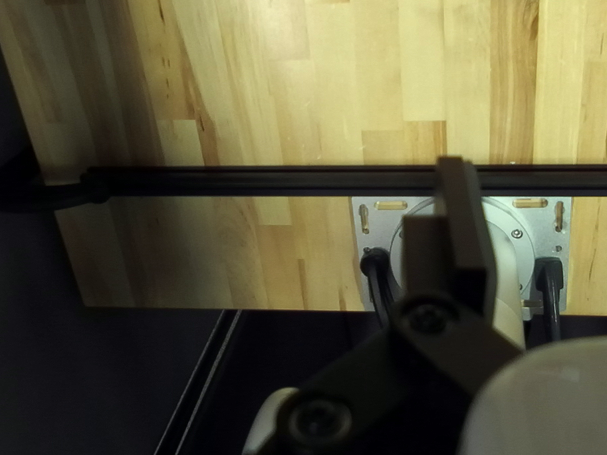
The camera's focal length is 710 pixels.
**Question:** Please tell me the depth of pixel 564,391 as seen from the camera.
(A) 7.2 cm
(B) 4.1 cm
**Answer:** A

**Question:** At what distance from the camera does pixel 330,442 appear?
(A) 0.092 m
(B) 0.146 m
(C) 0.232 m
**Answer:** A

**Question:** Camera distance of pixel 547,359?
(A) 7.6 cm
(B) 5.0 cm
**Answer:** A

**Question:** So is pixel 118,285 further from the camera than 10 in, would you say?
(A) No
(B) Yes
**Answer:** B

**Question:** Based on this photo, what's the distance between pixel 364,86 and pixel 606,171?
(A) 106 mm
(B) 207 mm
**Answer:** B

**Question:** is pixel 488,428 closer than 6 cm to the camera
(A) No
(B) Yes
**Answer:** A

